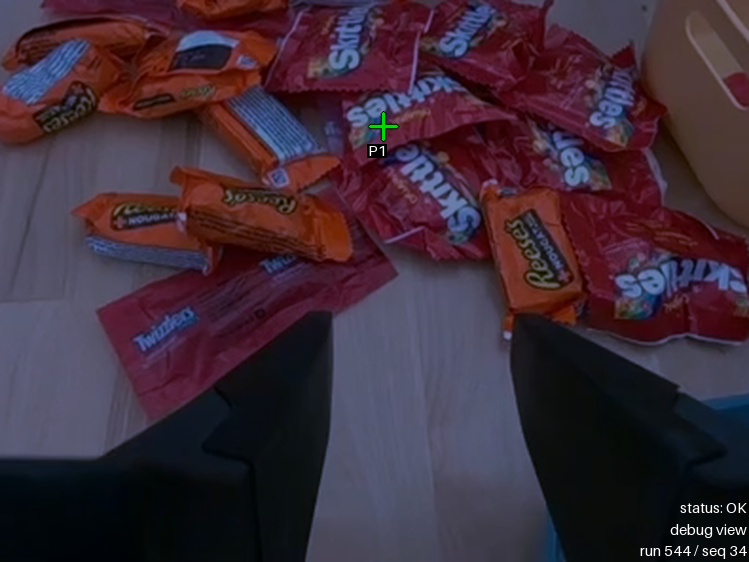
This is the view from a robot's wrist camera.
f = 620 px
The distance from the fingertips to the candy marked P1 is 0.170 meters.
